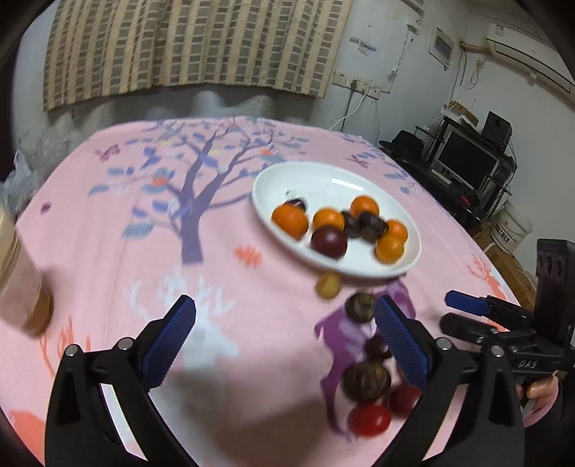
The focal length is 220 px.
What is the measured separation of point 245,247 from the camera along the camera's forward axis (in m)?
0.244

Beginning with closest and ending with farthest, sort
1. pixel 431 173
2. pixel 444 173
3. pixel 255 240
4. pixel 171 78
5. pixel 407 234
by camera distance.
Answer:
pixel 255 240
pixel 407 234
pixel 171 78
pixel 431 173
pixel 444 173

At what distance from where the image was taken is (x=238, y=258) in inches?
9.04

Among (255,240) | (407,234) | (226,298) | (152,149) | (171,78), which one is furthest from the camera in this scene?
(171,78)

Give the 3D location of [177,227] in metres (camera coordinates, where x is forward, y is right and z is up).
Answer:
(0.242, -0.127, 0.011)

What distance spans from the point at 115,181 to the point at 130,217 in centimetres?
11.1

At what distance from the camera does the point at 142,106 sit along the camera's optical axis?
733mm

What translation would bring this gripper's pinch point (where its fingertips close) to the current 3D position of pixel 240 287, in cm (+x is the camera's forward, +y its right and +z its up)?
(7.5, -4.2, -1.4)

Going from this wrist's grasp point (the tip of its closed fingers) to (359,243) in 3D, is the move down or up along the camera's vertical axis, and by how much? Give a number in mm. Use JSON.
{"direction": "up", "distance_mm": 26}

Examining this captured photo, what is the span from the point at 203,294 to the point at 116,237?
13.5cm

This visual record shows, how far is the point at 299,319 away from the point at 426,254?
0.251 m

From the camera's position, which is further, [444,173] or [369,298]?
[444,173]

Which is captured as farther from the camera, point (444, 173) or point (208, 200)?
point (444, 173)

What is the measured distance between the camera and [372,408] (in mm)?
123

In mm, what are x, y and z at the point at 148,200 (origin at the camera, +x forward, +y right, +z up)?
(263, -189, 50)

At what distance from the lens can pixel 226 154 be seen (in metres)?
0.402

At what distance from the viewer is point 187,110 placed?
0.839 meters

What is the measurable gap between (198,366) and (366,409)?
136 millimetres

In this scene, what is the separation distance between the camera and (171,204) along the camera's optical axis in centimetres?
26.9

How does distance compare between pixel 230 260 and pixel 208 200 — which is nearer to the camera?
pixel 230 260

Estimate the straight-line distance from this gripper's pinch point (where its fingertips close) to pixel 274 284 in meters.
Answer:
0.088

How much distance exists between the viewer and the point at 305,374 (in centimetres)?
15.7

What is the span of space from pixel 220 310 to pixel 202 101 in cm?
100.6

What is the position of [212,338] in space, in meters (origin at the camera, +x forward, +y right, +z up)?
(0.164, -0.059, -0.084)

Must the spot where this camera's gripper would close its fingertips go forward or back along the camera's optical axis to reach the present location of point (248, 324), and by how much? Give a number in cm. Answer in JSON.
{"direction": "forward", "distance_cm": 5.0}

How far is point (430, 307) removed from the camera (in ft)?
0.759

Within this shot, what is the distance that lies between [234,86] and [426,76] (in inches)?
49.60
